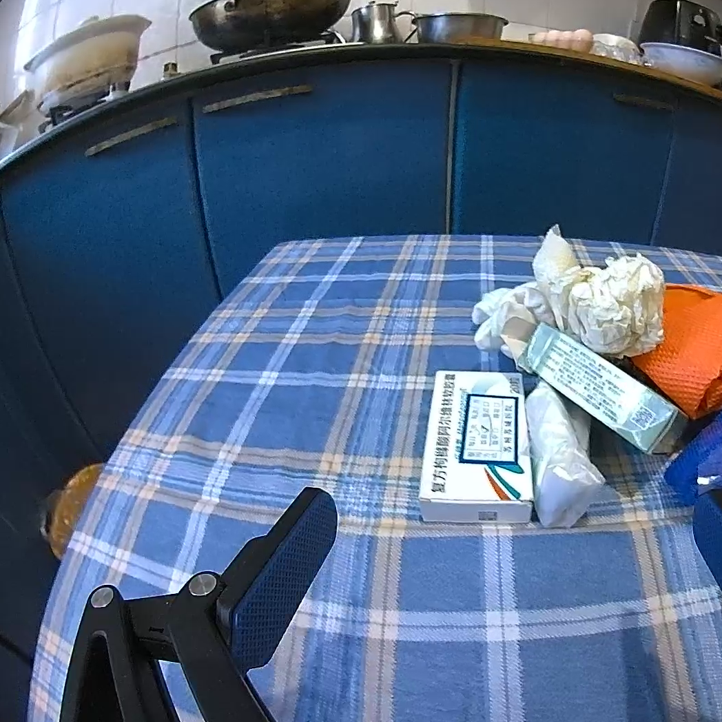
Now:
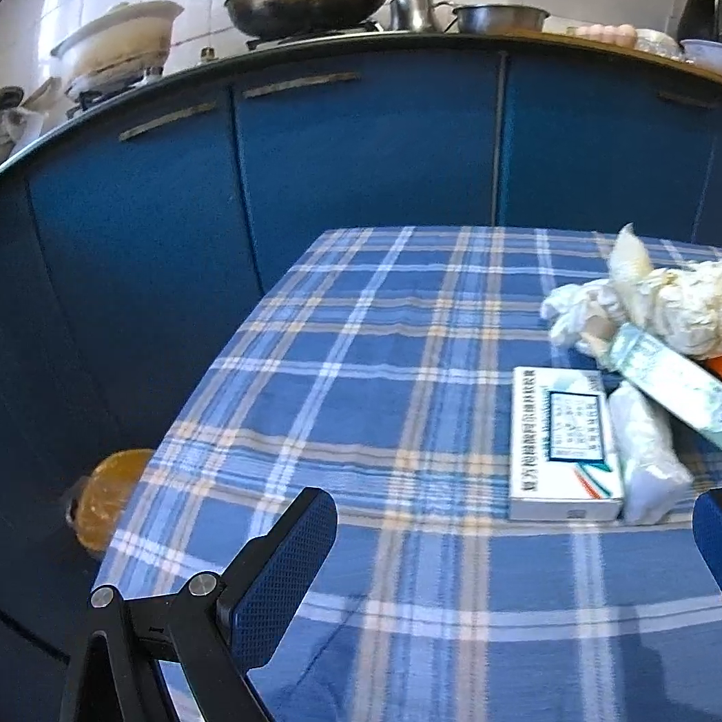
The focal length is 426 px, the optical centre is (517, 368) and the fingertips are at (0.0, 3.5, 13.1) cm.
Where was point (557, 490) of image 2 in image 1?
[465, 492]
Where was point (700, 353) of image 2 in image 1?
[616, 351]
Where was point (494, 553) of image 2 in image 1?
[406, 554]
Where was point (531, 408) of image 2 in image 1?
[448, 411]
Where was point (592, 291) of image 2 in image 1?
[519, 293]
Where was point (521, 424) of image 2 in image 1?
[436, 426]
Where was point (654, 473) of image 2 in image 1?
[559, 474]
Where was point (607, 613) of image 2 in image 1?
[516, 616]
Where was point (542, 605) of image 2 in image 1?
[450, 606]
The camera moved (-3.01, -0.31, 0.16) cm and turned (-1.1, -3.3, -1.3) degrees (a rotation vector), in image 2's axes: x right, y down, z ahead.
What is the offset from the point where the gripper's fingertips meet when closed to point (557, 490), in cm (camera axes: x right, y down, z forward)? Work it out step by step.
In image 1: (465, 492)
Lens distortion: small
Without the rotation = (465, 492) rotated by (1.1, 3.3, 1.3) degrees = (487, 482)
Parallax in x = 487 - 557 = -70 px
Pixels from centre = 487 - 517 = -30 px
Depth = (focal length · move right - pixels from centre · move ahead) / parallax = (426 · (-3.01) - (-30) · 0.16) / (-70) = (-1282.26 - (-4.8)) / (-70) = -1277.46 / (-70) = 18.2 cm
Right of the camera ≈ 1.7 cm
Down from the camera ≈ 5.4 cm
From the fingertips = (right, down, depth) - fingertips = (1.7, 5.4, 18.2) - (0.0, 3.5, 13.1) = (1.7, 1.9, 5.1) cm
Between the fingers? no
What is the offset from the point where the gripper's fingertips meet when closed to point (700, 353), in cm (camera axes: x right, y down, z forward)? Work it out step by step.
In image 1: (616, 351)
Lens distortion: too large to triangulate
Estimated depth ≈ 19.3 cm
Right of the camera ≈ 8.8 cm
Down from the camera ≈ -0.8 cm
From the fingertips = (right, down, depth) - fingertips = (8.8, -0.8, 19.3) - (0.0, 3.5, 13.1) = (8.8, -4.3, 6.2) cm
Between the fingers? no
